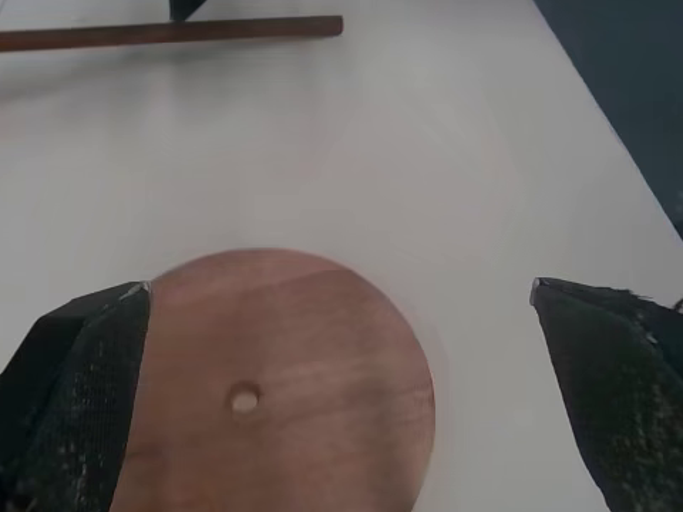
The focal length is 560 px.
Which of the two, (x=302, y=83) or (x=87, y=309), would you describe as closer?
(x=87, y=309)

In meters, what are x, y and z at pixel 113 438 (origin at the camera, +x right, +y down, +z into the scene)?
(-0.033, 0.026, 0.078)

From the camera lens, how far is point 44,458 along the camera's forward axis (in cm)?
5.9

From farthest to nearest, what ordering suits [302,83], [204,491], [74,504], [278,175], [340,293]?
1. [302,83]
2. [278,175]
3. [340,293]
4. [204,491]
5. [74,504]

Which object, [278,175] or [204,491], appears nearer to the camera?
[204,491]

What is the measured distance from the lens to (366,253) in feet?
0.842

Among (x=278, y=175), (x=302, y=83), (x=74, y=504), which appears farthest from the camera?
(x=302, y=83)

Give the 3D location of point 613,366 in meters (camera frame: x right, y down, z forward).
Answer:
(0.038, 0.015, 0.081)

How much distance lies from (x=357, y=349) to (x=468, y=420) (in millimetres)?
48

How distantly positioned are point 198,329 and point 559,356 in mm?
160

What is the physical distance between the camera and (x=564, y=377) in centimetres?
9.5

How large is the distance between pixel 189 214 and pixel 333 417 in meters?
0.130

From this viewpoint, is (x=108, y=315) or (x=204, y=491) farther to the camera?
(x=204, y=491)

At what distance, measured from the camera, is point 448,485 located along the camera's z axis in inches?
7.76

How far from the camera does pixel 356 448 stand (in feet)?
0.642

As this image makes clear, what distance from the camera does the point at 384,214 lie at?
0.271 m

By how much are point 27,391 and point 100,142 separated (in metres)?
0.281

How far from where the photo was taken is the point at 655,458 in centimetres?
7.2

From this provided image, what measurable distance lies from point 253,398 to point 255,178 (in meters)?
0.125

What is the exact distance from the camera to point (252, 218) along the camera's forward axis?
0.893ft

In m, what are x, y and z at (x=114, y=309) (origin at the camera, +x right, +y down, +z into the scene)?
(-0.034, 0.008, 0.082)

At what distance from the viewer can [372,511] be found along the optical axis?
184 mm

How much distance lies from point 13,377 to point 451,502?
16.6 centimetres
